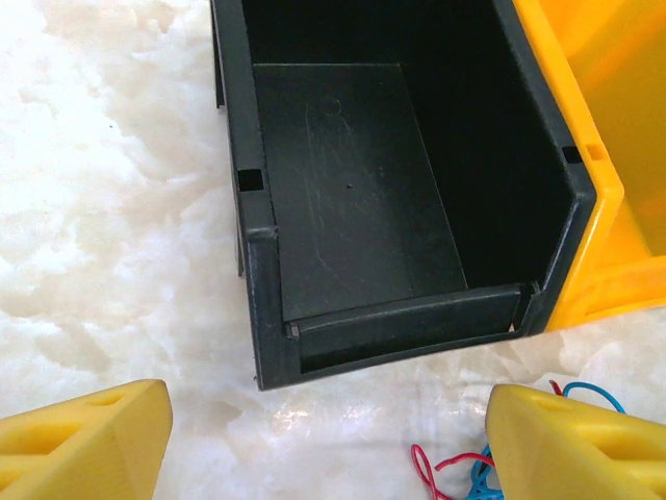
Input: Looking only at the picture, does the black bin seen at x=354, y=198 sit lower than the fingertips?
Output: No.
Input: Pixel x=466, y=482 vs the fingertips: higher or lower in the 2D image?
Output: In the 2D image, pixel x=466, y=482 appears lower than the fingertips.
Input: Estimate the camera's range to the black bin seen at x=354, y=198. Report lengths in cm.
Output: It's 20.7 centimetres away.
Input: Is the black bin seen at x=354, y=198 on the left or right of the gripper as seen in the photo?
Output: From what I can see, right.
